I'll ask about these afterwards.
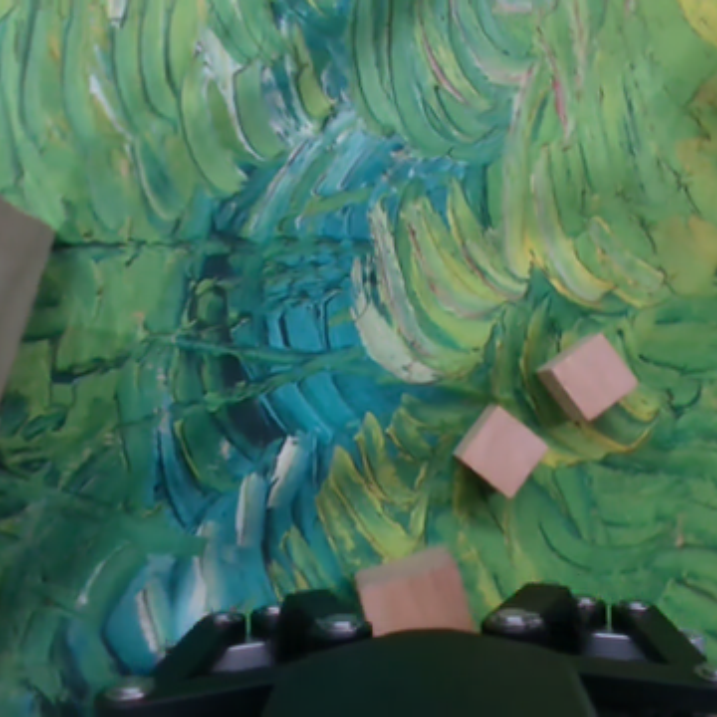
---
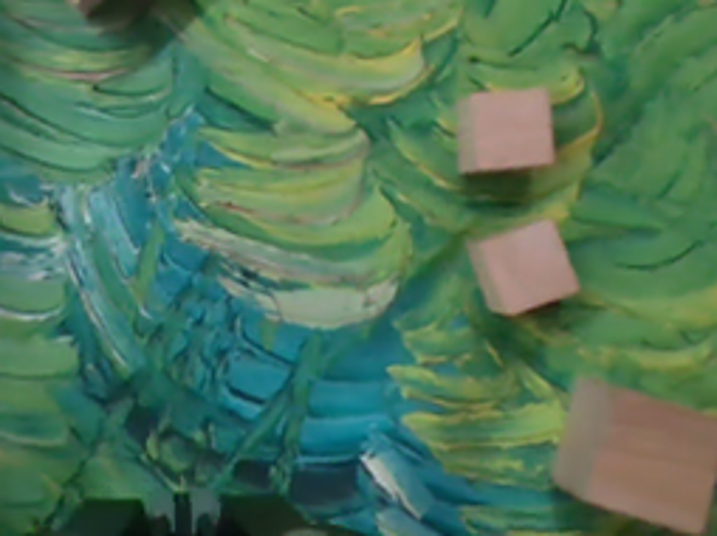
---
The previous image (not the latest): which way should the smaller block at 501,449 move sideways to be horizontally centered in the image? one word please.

left

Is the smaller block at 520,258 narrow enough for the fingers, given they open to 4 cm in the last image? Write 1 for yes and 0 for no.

1

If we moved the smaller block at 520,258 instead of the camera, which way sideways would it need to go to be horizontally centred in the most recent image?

left

